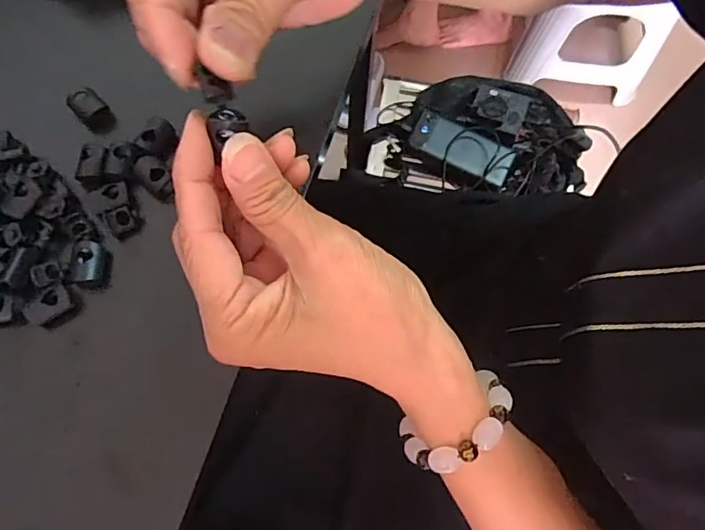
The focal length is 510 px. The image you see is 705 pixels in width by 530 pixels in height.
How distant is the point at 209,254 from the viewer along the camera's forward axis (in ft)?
0.60

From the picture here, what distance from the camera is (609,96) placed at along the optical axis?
3.638ft

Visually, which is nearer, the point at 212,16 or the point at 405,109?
the point at 212,16

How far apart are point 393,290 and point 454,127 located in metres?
0.59

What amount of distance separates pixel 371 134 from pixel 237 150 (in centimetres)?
60.5

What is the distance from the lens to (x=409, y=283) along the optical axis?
0.631ft

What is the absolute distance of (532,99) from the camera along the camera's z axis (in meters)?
0.75

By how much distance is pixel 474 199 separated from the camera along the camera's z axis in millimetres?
523

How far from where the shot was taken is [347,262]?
0.591 feet

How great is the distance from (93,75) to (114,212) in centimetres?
15.2

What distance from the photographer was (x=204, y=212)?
0.18 m

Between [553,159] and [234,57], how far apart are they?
1.986ft

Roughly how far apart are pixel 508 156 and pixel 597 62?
49.5 cm

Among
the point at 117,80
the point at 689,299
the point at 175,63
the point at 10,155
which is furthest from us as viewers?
the point at 117,80

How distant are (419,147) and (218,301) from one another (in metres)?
0.61

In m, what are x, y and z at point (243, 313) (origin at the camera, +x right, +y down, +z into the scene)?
(-0.039, 0.018, 0.183)

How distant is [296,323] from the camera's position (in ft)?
0.61

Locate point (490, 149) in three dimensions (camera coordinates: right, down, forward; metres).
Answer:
(0.196, -0.165, 0.724)

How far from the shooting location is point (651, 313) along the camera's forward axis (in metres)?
0.21

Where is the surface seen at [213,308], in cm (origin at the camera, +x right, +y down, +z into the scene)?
(-5.0, 1.6, 18.4)

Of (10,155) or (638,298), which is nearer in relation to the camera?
(638,298)

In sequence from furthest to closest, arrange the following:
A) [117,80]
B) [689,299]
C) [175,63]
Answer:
[117,80] > [689,299] > [175,63]
